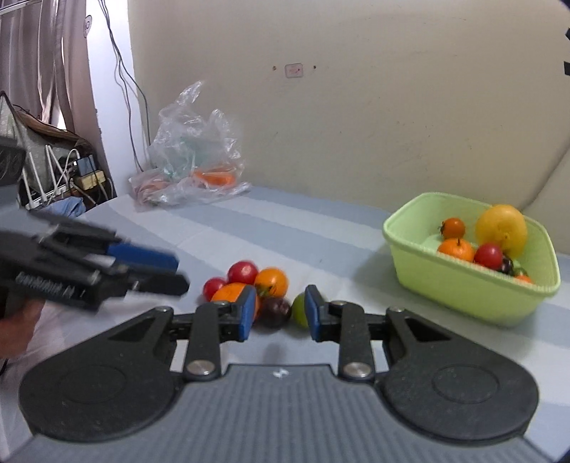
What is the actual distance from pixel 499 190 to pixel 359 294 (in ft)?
0.821

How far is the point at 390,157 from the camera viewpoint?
0.339 metres

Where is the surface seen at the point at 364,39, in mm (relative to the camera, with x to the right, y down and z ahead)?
(121, -255, 276)

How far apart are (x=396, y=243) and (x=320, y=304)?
4.59 inches

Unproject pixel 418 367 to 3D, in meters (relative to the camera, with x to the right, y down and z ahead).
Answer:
(0.035, 0.034, 0.050)

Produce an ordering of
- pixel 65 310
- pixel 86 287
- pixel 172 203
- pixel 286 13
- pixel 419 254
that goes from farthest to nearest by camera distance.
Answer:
1. pixel 172 203
2. pixel 286 13
3. pixel 65 310
4. pixel 419 254
5. pixel 86 287

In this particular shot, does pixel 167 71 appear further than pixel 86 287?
Yes

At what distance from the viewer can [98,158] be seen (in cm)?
62.0

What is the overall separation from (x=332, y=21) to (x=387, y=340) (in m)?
0.395

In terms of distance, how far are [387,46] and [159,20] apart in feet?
1.844

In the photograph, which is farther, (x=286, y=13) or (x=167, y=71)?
(x=167, y=71)

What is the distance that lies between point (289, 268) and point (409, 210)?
0.472 ft

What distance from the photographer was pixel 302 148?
1.384 feet

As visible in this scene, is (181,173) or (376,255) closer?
(376,255)

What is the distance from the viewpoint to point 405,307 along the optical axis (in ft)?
0.622

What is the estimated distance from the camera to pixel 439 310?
17.8 cm

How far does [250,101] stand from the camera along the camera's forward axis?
440mm

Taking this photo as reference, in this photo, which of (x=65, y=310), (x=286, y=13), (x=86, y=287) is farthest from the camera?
(x=286, y=13)

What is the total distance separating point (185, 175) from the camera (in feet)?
1.554

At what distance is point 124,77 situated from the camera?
555 mm

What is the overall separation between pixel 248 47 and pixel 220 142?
7.40 inches

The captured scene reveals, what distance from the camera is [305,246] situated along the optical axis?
0.292 meters

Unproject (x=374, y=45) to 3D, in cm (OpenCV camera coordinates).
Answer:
(13.3, -24.4, 27.3)
